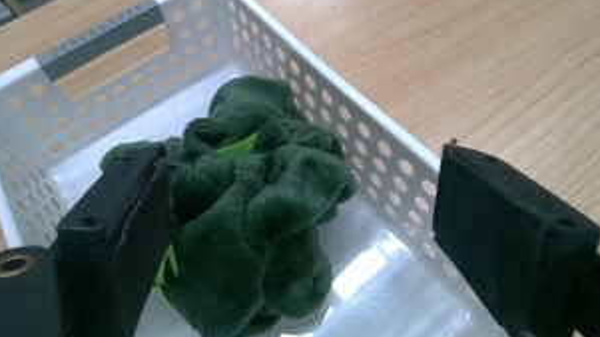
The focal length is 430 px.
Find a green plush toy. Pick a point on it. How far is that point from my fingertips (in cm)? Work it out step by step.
Where the fingertips would meet: pixel (294, 178), depth ≈ 11.4 cm
Green plush toy: pixel (262, 182), depth ≈ 18.7 cm
Forward = object depth − fingertip depth = 18.7 − 11.4 = 7.3 cm
Right of the fingertips ≈ -0.8 cm
Down from the fingertips ≈ 0.7 cm
Distance = √(forward² + right² + down²) = √(7.3² + (-0.8)² + 0.7²) = 7.4 cm
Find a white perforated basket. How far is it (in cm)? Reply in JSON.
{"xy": [401, 326], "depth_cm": 21.9}
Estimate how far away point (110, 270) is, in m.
0.070
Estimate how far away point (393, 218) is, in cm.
24.0
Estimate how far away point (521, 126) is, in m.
0.277
